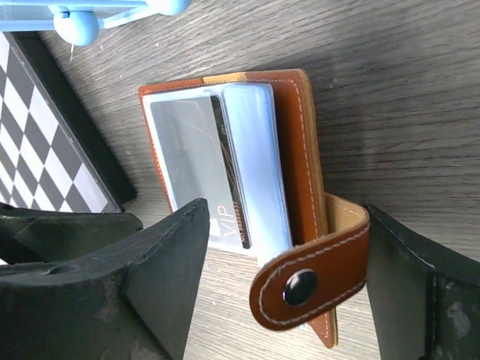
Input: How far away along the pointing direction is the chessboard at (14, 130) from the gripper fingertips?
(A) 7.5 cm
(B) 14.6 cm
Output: B
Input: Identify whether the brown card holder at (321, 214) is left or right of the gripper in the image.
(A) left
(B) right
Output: B
